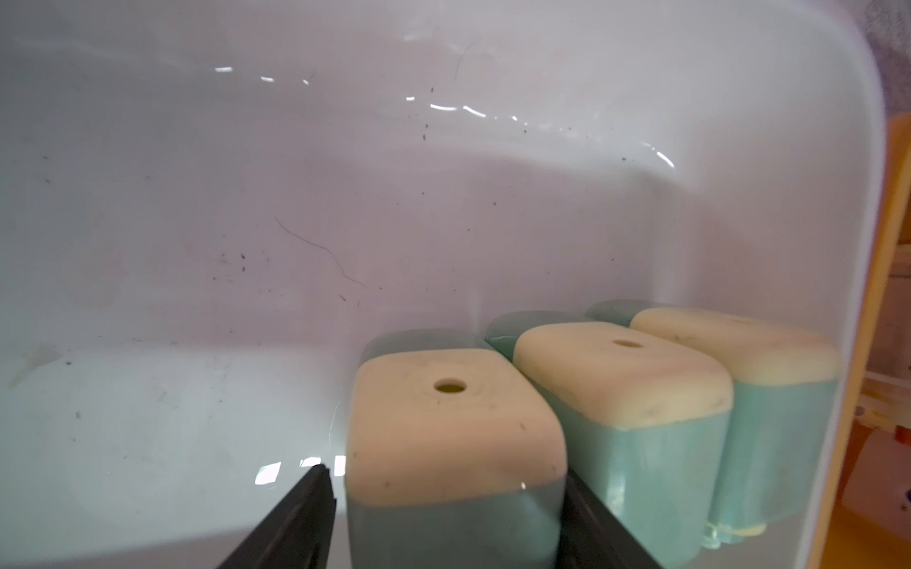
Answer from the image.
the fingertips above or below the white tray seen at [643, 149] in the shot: below
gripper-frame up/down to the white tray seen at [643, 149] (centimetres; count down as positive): -8
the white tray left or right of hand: right
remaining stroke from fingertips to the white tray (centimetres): 11
